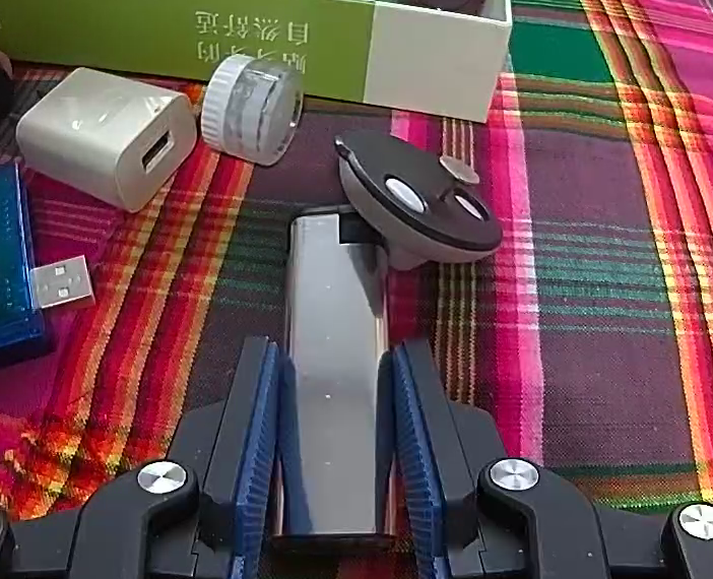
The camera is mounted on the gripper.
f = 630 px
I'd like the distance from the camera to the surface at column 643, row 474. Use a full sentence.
The image puts the surface at column 643, row 474 at a depth of 12cm.

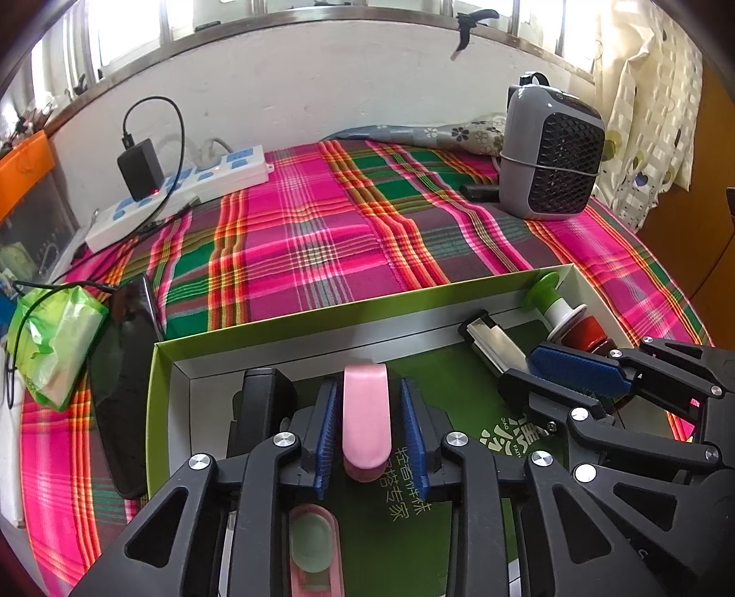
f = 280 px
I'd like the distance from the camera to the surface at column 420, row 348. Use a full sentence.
The image puts the surface at column 420, row 348 at a depth of 14cm.

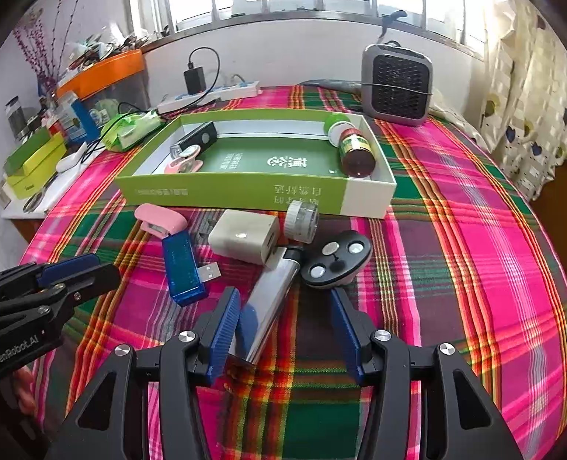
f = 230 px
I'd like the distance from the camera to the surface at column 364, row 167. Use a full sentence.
The image puts the surface at column 364, row 167 at a depth of 19cm.

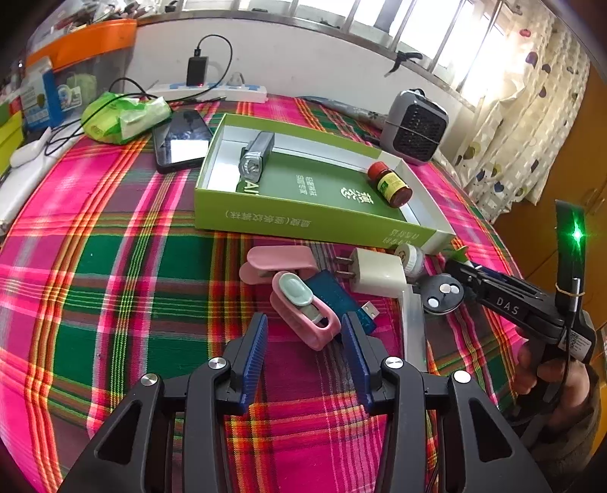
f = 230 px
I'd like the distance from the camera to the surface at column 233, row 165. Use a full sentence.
The image puts the surface at column 233, row 165 at a depth of 21cm.

